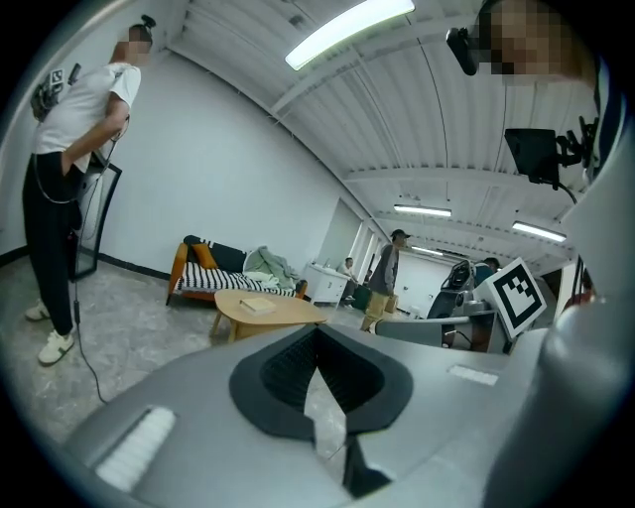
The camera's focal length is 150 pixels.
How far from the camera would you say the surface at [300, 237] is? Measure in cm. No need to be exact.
roughly 288 cm
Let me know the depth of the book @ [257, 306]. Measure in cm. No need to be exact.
roughly 94 cm
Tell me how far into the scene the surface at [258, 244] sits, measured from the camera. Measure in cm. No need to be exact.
roughly 226 cm
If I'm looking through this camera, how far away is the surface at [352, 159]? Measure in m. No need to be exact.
roughly 2.68 m
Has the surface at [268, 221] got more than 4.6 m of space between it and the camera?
nope
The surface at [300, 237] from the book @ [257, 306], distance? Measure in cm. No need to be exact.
roughly 204 cm
